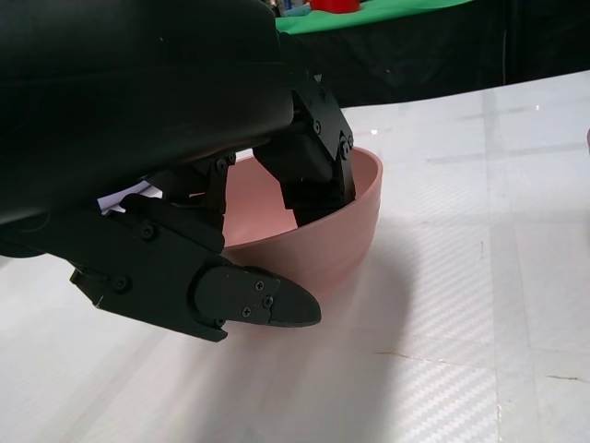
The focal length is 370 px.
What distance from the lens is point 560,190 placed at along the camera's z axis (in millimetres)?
213

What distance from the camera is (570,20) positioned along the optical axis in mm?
571

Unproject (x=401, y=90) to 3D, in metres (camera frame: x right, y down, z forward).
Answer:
(0.192, -0.247, 0.690)

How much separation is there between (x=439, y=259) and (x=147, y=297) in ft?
0.499

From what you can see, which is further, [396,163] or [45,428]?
[396,163]

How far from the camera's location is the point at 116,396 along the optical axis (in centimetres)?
17.3

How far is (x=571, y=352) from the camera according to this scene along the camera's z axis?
0.130 metres

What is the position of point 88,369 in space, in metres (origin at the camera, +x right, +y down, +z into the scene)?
(-0.114, 0.080, 0.195)

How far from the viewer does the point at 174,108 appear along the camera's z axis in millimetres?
64

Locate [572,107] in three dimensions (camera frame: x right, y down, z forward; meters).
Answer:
(0.230, -0.096, 0.305)

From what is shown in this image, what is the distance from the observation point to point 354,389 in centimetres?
14.2

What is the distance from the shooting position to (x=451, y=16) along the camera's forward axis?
23.22 inches

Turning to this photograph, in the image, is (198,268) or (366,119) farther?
(366,119)

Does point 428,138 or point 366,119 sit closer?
point 428,138

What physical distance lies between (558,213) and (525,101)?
201 millimetres

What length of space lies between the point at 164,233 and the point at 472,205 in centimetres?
19.5

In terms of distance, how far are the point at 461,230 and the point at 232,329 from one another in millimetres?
138

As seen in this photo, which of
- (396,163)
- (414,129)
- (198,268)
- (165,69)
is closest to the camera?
(165,69)

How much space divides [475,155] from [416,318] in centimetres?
17.3

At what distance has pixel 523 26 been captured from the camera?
0.580 metres

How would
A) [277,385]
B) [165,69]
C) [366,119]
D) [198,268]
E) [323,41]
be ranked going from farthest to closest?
1. [323,41]
2. [366,119]
3. [277,385]
4. [198,268]
5. [165,69]

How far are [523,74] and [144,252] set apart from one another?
731 mm

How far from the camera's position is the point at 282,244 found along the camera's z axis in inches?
5.02
